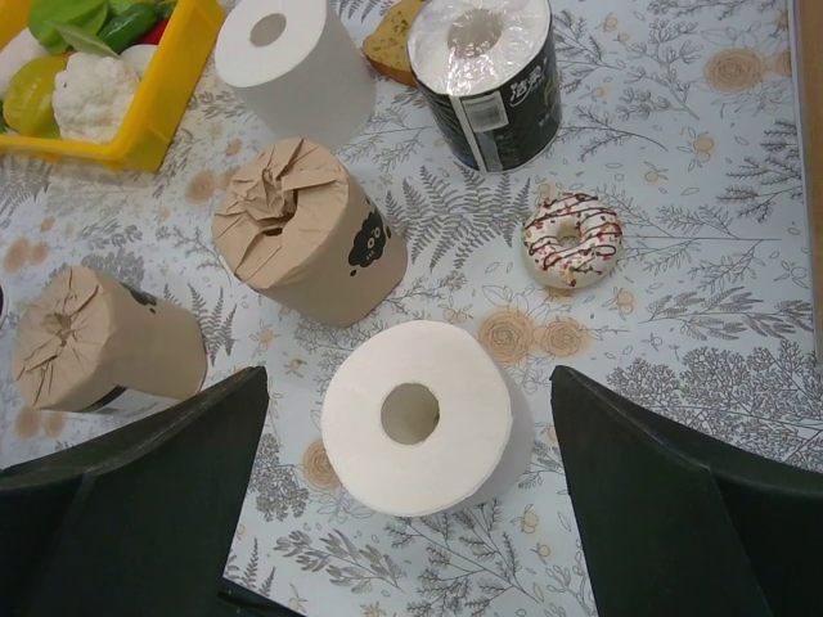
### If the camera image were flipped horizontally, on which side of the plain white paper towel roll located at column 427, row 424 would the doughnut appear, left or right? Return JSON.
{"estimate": "left"}

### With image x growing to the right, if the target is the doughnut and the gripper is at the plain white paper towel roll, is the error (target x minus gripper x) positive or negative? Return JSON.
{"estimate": "positive"}

